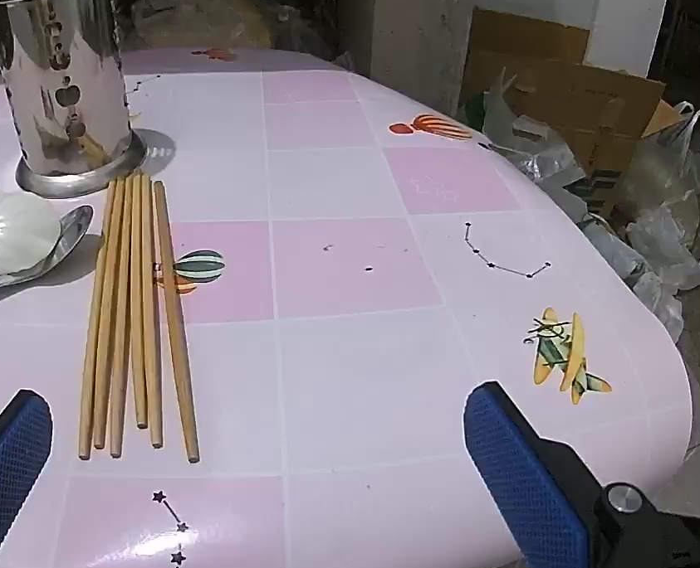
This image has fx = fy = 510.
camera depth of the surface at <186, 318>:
11.4 inches
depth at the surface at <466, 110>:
32.7 inches
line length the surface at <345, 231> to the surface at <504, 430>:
10.7 inches
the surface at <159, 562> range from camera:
7.2 inches
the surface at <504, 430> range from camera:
4.0 inches
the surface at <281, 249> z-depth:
13.5 inches
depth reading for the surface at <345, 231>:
14.3 inches
